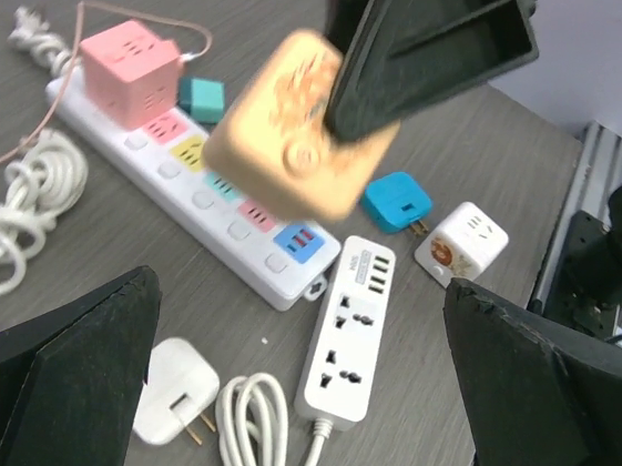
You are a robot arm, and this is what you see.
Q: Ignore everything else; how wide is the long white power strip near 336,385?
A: It's about 52 millimetres across.
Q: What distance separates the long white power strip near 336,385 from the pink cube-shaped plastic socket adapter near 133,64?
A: roughly 303 millimetres
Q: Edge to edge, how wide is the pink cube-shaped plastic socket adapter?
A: Close to 92 millimetres.
